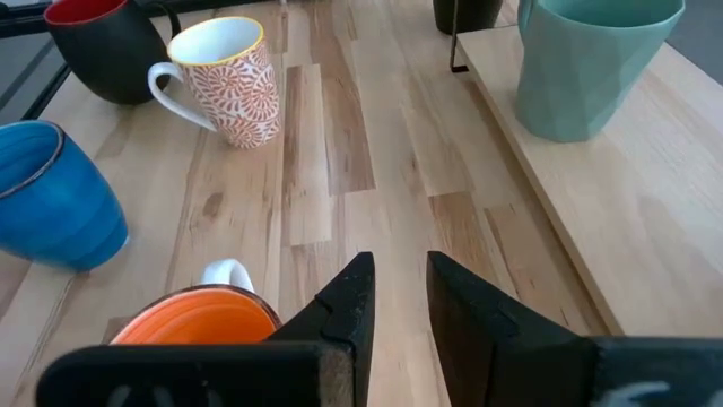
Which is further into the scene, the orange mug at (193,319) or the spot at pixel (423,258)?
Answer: the spot at pixel (423,258)
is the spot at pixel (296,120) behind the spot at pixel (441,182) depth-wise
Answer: yes
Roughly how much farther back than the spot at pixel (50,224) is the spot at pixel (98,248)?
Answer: 40 millimeters
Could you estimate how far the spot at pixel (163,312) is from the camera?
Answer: 173 millimeters
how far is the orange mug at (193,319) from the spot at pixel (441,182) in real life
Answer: 235 millimeters
